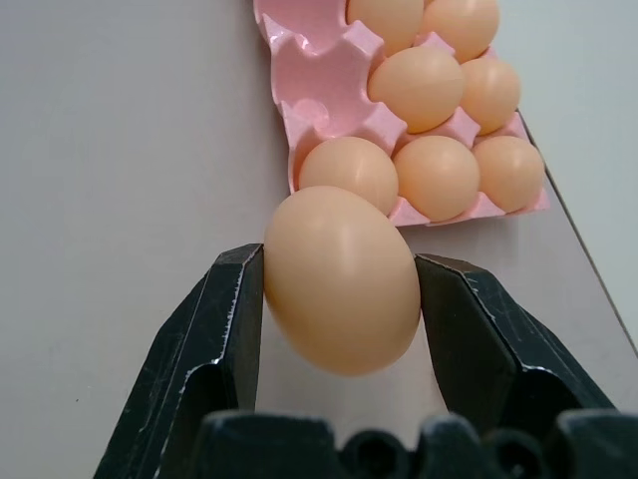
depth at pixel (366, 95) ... 181 mm.
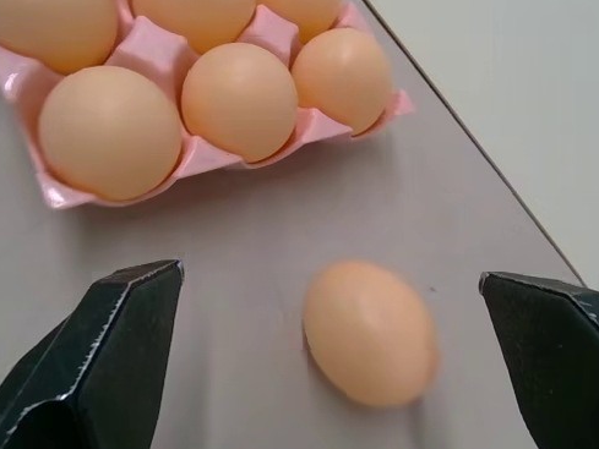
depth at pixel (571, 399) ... 70 mm.
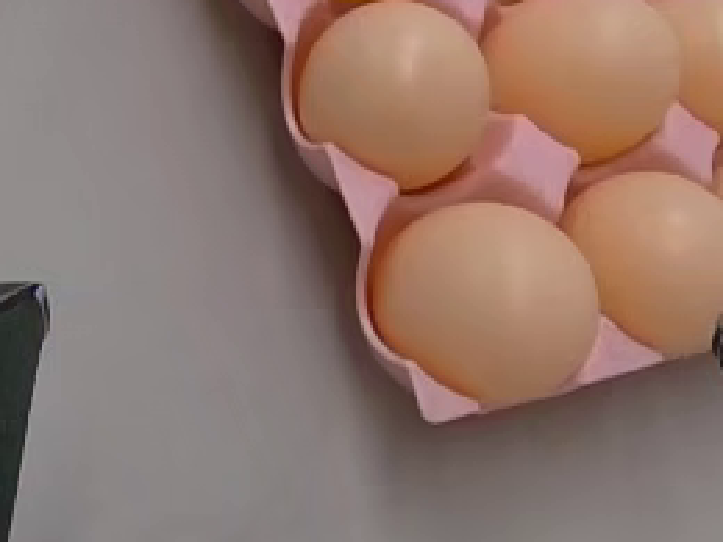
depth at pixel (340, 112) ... 215 mm.
